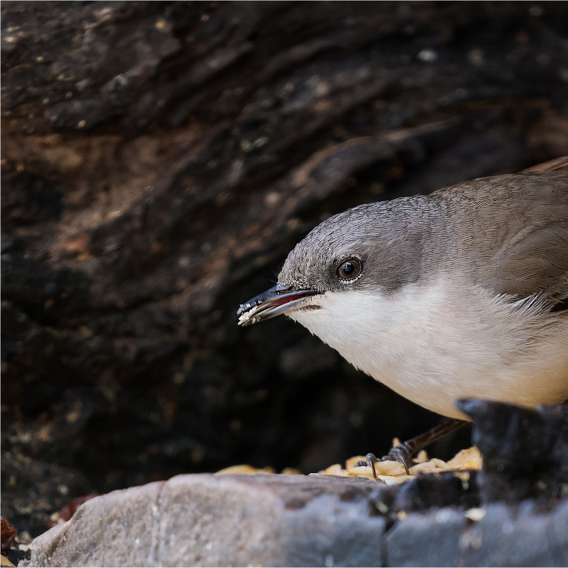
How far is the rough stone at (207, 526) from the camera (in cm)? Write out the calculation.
Opposite edges: (35, 539), (381, 537)
True size: about 5.9 cm
Apparent size = sqrt((381 - 35)^2 + (539 - 537)^2) = 346 px
Focal length: about 14090 px
Distance = focal length * true size / apparent size = 14090 * 5.9 / 346 = 240.3 cm
